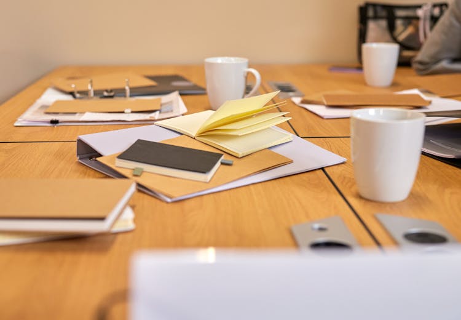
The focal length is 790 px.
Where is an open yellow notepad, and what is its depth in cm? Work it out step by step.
Location: (234, 125)
Edge pixels: (157, 124), (291, 118)
Apparent span = √((291 - 157)² + (124 - 118)²) = 134 px
Actual span ≈ 19.8 cm
Distance from the camera = focal length · actual span / apparent span = 790 · 19.8 / 134 = 116.7 cm
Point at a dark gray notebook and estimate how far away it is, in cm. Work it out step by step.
Location: (169, 160)
Edge pixels: (119, 155), (219, 165)
Apparent span = √((219 - 119)² + (165 - 155)²) = 100 px
Actual span ≈ 13.2 cm
Distance from the camera = focal length · actual span / apparent span = 790 · 13.2 / 100 = 104.3 cm
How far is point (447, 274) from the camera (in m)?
0.719
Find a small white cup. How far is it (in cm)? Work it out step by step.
Location: (386, 151)
Edge pixels: (382, 200), (388, 108)
Apparent span = √((388 - 382)² + (200 - 108)²) = 92 px
Actual span ≈ 11.2 cm
Distance from the camera = focal length · actual span / apparent span = 790 · 11.2 / 92 = 96.2 cm
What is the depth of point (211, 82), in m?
1.401
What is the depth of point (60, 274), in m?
0.823
